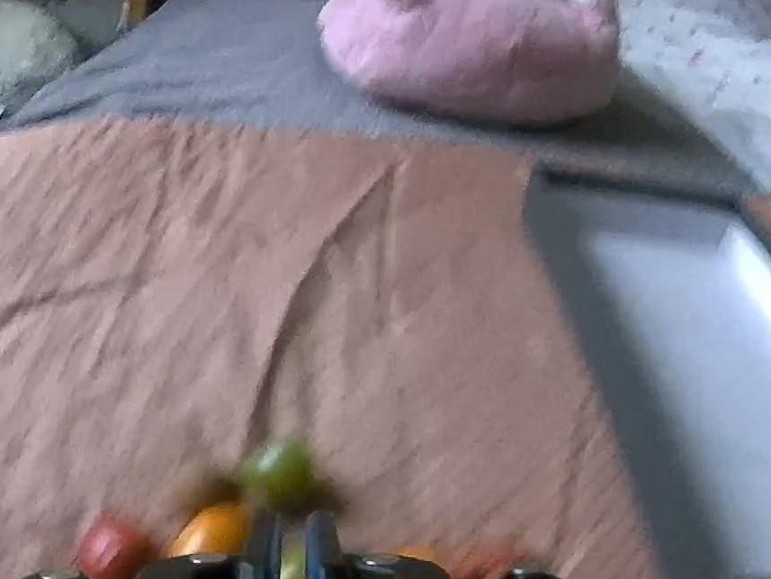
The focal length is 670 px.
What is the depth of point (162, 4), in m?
1.151
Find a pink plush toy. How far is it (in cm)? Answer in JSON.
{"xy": [466, 30], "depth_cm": 53.5}
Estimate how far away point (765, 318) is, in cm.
36.3
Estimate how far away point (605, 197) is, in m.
0.417
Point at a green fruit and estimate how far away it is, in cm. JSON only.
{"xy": [282, 477], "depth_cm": 25.5}
